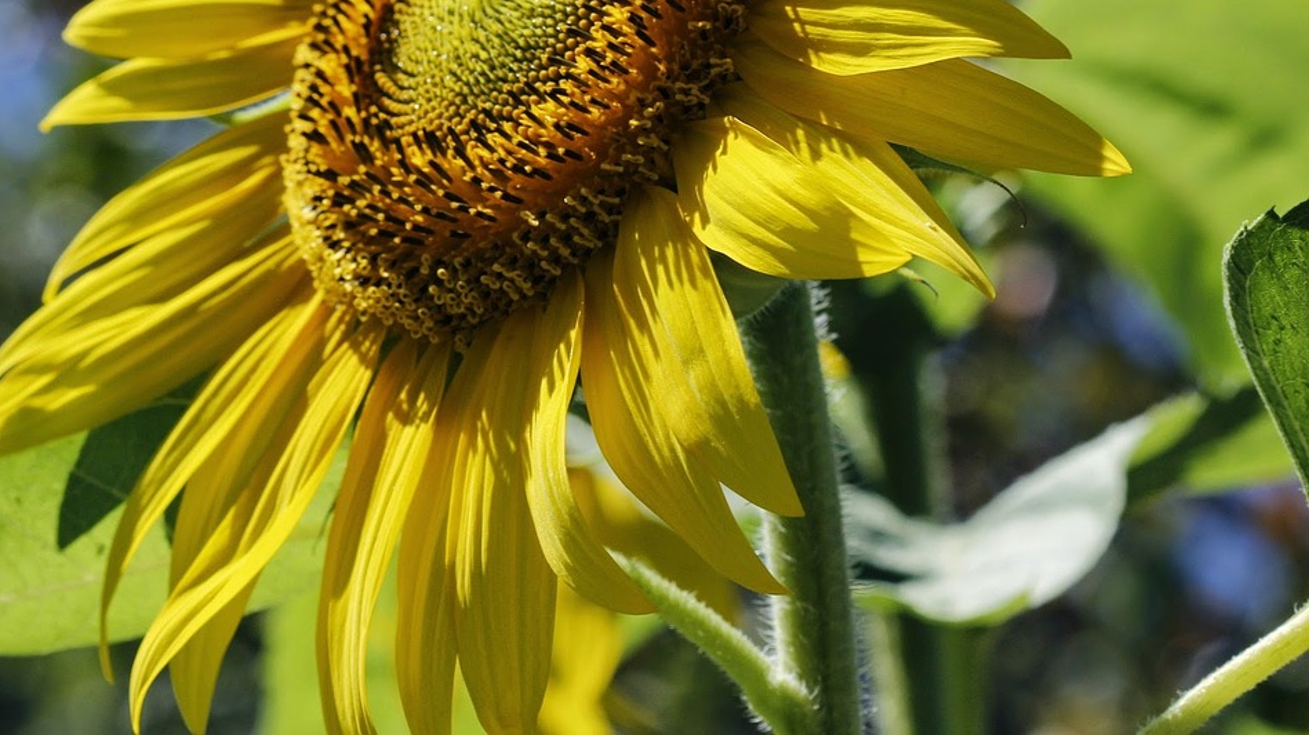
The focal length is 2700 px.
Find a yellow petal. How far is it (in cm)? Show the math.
Position in the image: (260, 508)
Edge pixels: (131, 705), (375, 331)
Size in pixels = sqrt((375 - 131)^2 + (705 - 331)^2) = 447 px
Actual size: about 7.6 cm
Distance from the camera = focal length * actual size / size in pixels = 2700 * 7.6 / 447 = 45.9 cm
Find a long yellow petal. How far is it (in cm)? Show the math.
Position in the image: (500, 539)
Edge pixels: (488, 331), (506, 730)
Size in pixels = sqrt((506 - 488)^2 + (730 - 331)^2) = 399 px
Actual size: about 6.1 cm
Distance from the camera = focal length * actual size / size in pixels = 2700 * 6.1 / 399 = 41.3 cm
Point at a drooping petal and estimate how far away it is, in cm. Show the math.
Position in the image: (935, 112)
Edge pixels: (734, 62), (1130, 164)
Size in pixels = sqrt((1130 - 734)^2 + (164 - 62)^2) = 409 px
Actual size: about 6.1 cm
Distance from the camera = focal length * actual size / size in pixels = 2700 * 6.1 / 409 = 40.3 cm
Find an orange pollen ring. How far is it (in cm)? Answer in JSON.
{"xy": [513, 48], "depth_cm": 47.2}
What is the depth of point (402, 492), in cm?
43.3
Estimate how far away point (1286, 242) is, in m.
0.387
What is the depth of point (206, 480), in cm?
46.2
